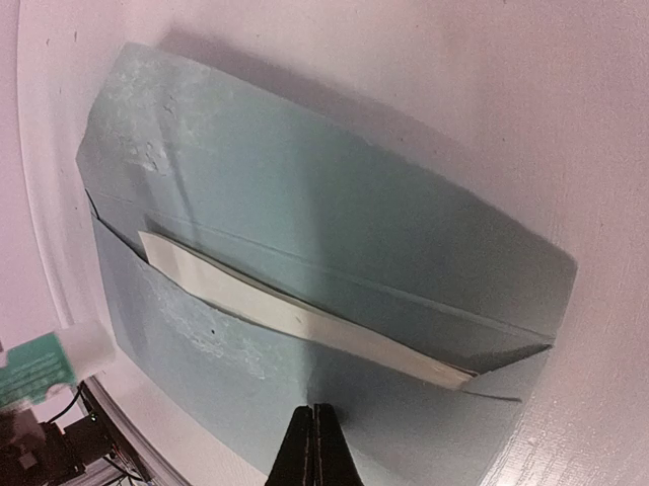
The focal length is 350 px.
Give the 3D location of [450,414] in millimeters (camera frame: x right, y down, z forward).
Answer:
(30, 39, 69)

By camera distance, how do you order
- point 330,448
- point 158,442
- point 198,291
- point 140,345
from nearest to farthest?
point 330,448
point 198,291
point 140,345
point 158,442

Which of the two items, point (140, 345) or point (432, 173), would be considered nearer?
point (432, 173)

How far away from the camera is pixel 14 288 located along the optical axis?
41.0 centimetres

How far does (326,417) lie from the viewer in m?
0.08

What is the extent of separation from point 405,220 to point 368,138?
17 millimetres

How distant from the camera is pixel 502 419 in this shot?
0.06 meters

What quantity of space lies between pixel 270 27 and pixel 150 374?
204 millimetres

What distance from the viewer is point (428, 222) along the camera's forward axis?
0.06 metres

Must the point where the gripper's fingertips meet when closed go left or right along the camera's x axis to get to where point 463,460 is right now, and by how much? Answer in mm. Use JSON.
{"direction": "right", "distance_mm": 37}

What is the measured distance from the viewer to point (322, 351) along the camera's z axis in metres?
0.09

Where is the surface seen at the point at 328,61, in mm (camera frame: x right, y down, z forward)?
(2, -37, 64)

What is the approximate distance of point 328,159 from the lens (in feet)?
0.23

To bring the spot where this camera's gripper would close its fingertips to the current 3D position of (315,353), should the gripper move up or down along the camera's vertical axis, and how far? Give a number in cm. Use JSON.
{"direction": "up", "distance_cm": 2.3}

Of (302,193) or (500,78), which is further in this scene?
(302,193)

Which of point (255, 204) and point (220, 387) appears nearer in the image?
point (255, 204)

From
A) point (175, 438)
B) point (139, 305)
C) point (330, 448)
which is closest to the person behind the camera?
point (330, 448)

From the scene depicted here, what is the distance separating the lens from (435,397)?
71 millimetres

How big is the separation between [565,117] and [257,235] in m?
0.07

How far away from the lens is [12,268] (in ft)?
1.33

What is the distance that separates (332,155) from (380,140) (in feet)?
0.04

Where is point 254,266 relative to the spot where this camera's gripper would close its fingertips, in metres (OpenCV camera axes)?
(-0.017, -0.046, 0.001)

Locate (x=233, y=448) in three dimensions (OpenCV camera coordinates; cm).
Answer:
(-4.1, 10.1, 14.9)

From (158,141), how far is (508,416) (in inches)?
5.08

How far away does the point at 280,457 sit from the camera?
68 mm

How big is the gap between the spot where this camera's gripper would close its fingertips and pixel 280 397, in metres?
0.02

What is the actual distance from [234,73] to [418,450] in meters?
0.11
